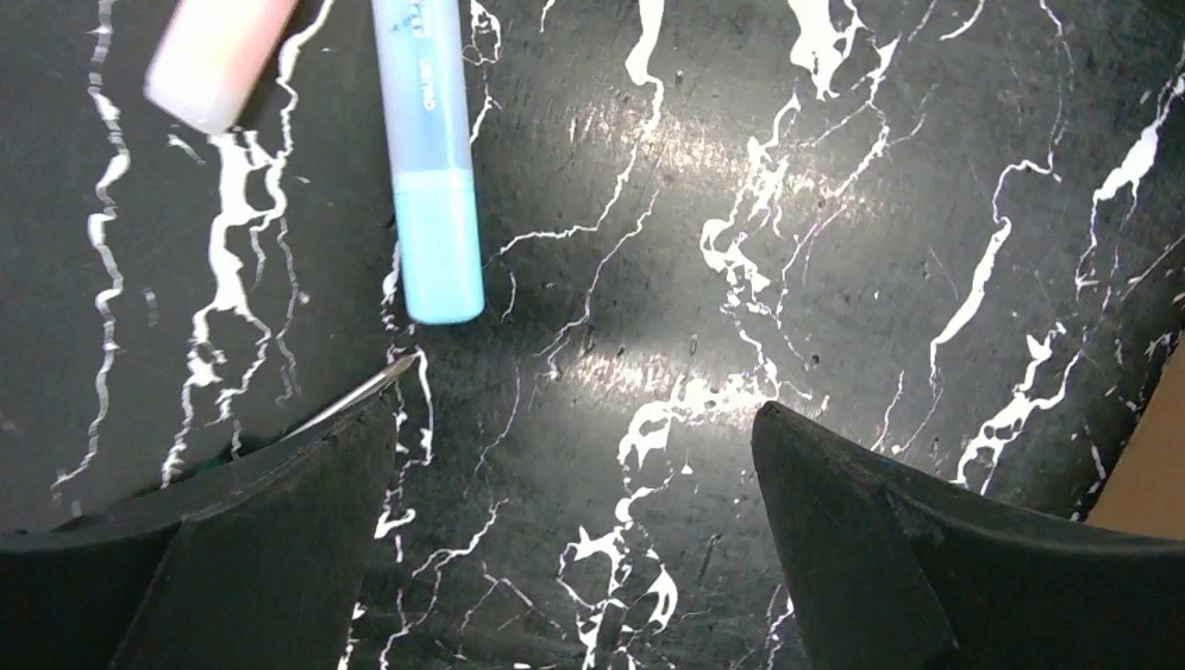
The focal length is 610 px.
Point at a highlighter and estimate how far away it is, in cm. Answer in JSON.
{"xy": [459, 293], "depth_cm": 18.3}
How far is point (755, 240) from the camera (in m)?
0.206
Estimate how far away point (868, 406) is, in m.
0.227
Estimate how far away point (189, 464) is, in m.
0.211
